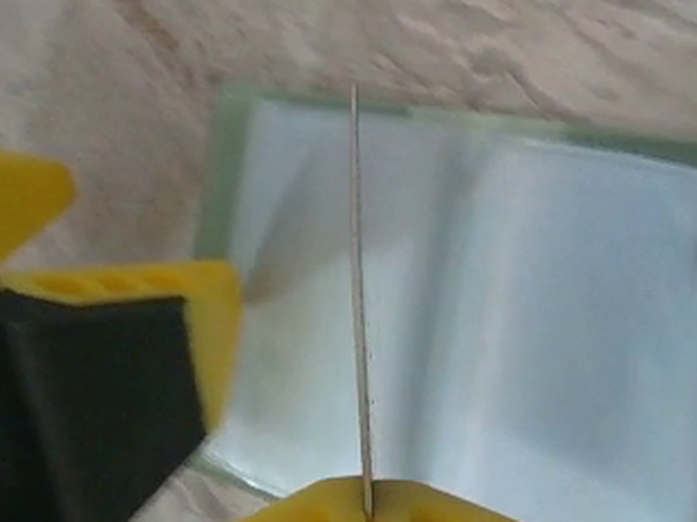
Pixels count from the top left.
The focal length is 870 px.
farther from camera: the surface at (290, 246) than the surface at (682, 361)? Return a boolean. true
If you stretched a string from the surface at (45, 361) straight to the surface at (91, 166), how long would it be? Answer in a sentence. The straight-line distance between the surface at (45, 361) and the surface at (91, 166) is 15.7 cm.
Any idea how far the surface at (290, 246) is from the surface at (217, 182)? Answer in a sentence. Taking depth into account, the surface at (290, 246) and the surface at (217, 182) are 3.7 cm apart.
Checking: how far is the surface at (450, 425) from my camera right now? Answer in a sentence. The camera is separated from the surface at (450, 425) by 19.4 cm.
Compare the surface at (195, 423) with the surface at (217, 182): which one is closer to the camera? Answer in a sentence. The surface at (195, 423) and the surface at (217, 182) differ in depth, and the closer of them is the surface at (195, 423).
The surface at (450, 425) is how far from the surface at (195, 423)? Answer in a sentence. The distance of the surface at (195, 423) from the surface at (450, 425) is about 5.7 cm.
